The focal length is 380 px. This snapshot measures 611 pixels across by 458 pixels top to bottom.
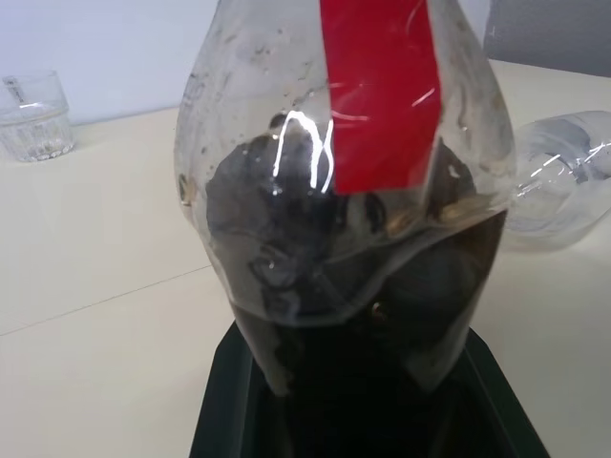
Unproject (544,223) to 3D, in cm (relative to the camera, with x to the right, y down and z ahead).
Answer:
(14.5, -0.5, 23.2)

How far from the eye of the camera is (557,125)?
21.4cm

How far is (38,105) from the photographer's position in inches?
15.85

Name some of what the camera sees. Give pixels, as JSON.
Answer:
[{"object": "wine glass", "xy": [563, 176]}, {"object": "bottle", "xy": [344, 191]}, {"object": "dark drink", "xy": [382, 287]}]

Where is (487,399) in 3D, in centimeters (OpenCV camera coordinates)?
(2.9, 2.8, 6.2)

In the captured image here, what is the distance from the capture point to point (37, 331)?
193mm

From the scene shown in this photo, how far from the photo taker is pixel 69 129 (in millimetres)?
423

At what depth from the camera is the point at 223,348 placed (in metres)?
0.073

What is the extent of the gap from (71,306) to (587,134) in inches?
12.01

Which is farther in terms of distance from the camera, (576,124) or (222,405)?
(576,124)

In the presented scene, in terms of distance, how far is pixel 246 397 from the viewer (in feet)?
0.199

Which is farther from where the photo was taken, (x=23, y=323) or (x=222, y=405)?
(x=23, y=323)

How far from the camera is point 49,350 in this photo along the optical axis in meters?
0.183

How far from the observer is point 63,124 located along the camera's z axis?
412 mm

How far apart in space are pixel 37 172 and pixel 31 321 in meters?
0.240

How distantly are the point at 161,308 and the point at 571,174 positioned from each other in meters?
0.246

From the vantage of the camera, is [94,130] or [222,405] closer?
[222,405]

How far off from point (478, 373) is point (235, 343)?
44mm
